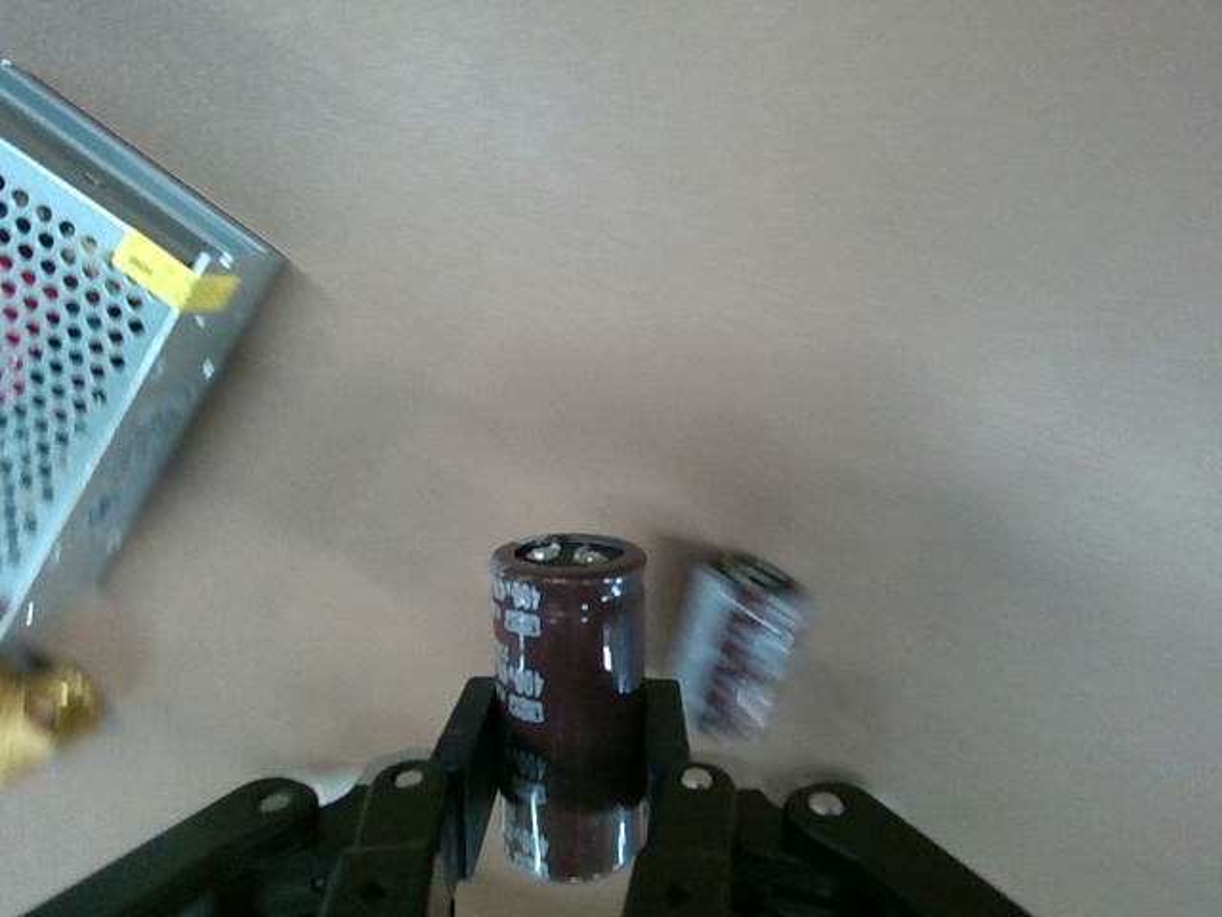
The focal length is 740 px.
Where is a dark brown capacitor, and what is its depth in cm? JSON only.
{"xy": [566, 698], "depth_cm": 13.4}
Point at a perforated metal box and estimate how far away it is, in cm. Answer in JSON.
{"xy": [96, 402], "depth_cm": 18.6}
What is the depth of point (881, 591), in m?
0.229
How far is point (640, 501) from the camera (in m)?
0.225
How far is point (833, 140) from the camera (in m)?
0.198
